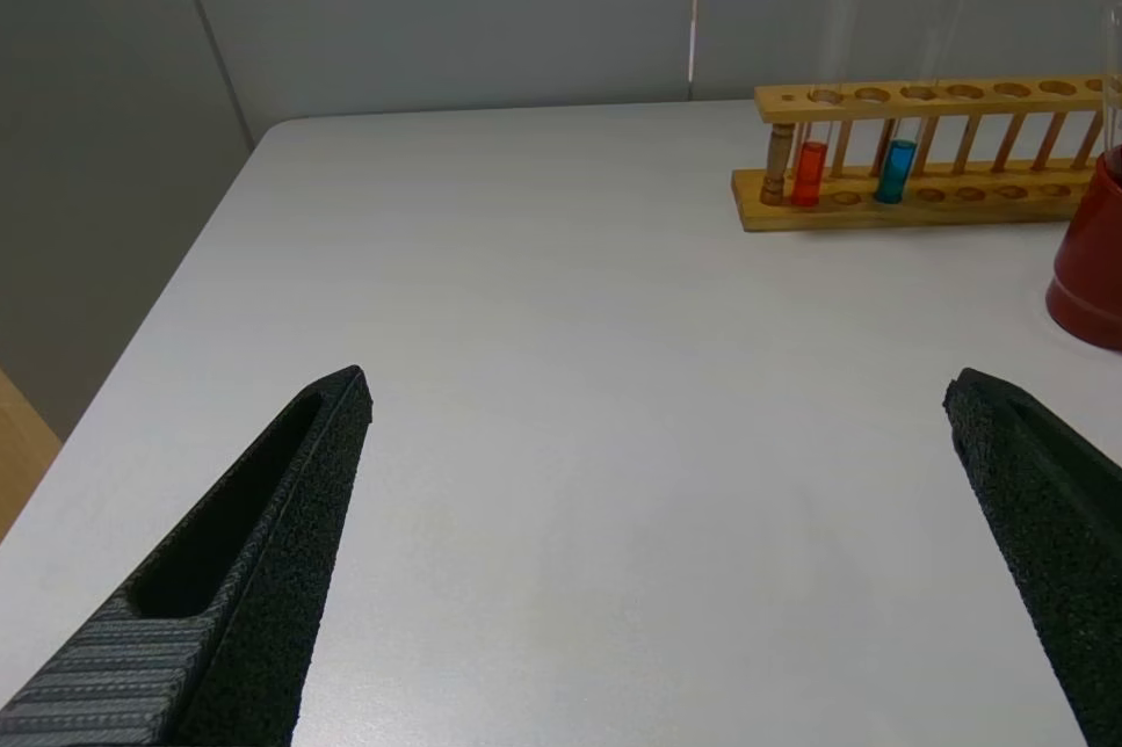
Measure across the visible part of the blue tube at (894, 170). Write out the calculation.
Actual size ≈ 4.1 cm
Edges: (886, 202), (904, 139)
Size in the image = sqrt((904 - 886)^2 + (202 - 139)^2) = 66 px
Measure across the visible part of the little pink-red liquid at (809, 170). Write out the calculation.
Actual size ≈ 4.2 cm
Edges: (803, 206), (814, 142)
Size in the image = sqrt((814 - 803)^2 + (206 - 142)^2) = 65 px
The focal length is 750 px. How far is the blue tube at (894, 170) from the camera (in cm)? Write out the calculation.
Distance from the camera = focal length * actual size / size in the image = 750 * 4.1 / 66 = 46.6 cm
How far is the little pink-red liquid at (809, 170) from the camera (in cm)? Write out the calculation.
Distance from the camera = focal length * actual size / size in the image = 750 * 4.2 / 65 = 48.5 cm
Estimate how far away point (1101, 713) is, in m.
0.086
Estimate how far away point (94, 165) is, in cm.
70.8
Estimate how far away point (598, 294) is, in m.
0.470
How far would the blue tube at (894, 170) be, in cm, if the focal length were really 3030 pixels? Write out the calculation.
Distance from the camera = focal length * actual size / size in the image = 3030 * 4.1 / 66 = 188.2 cm
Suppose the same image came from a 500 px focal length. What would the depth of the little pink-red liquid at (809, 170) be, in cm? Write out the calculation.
Distance from the camera = focal length * actual size / size in the image = 500 * 4.2 / 65 = 32.3 cm
